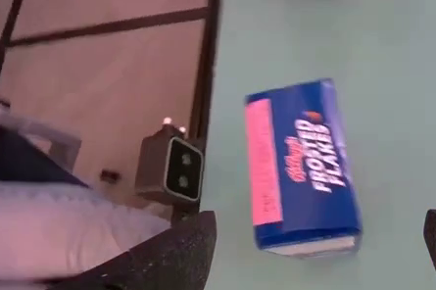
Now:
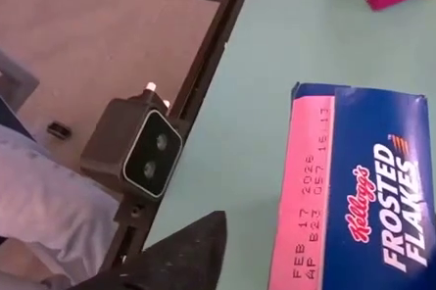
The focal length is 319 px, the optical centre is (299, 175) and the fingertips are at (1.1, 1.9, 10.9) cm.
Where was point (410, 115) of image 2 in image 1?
[320, 94]
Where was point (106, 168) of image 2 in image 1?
[151, 188]
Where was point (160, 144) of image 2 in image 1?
[185, 161]
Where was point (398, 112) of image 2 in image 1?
[312, 95]
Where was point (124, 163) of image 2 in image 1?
[164, 181]
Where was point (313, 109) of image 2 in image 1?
[257, 110]
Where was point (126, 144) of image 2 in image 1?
[162, 168]
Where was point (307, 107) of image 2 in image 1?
[253, 110]
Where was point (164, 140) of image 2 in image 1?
[187, 157]
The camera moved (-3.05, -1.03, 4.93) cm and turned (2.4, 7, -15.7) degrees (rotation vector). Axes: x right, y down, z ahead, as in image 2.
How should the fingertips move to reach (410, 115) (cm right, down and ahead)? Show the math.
In image 1: (320, 94)
Lens distortion: small
Corrected for the turn = (320, 94) rotated by (-2.4, -7, 15.7) degrees = (300, 112)
Shift in x = 300 - 410 = -110 px
Pixels from centre = 300 - 299 = 1 px
Depth = (focal length * move right - pixels from centre * move ahead) / shift = (319 * (-3.05) - 1 * 4.93) / (-110) = (-972.95 - 4.93) / (-110) = -977.88 / (-110) = 8.9 cm
Right of the camera = (x - centre x) * depth / focal length = (410 - 299) * 8.9 / 319 = 3.1 cm
Down from the camera = (y - centre y) * depth / focal length = (115 - 175) * 8.9 / 319 = -1.7 cm
From the fingertips = (right, down, depth) - fingertips = (3.1, -1.7, 8.9) - (1.1, 1.9, 10.9) = (2.0, -3.6, -2.0) cm
Is that point where the fingertips would close? no
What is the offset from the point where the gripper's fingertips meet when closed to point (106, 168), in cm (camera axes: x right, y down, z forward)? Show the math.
In image 1: (151, 188)
Lens distortion: small
Corrected for the turn = (151, 188) rotated by (-2.4, -7, 15.7) degrees = (101, 154)
Shift in y = 154 - 168 = -14 px
Pixels from centre = 154 - 175 = -21 px
Depth = (focal length * move down - pixels from centre * move ahead) / shift = (319 * (-1.03) - (-21) * 4.93) / (-14) = (-328.57 - (-103.53)) / (-14) = -225.04 / (-14) = 16.1 cm
Right of the camera = (x - centre x) * depth / focal length = (106 - 299) * 16.1 / 319 = -9.7 cm
Down from the camera = (y - centre y) * depth / focal length = (168 - 175) * 16.1 / 319 = -0.4 cm
From the fingertips = (right, down, depth) - fingertips = (-9.7, -0.4, 16.1) - (1.1, 1.9, 10.9) = (-10.8, -2.3, 5.2) cm
Is that point where the fingertips would close? no
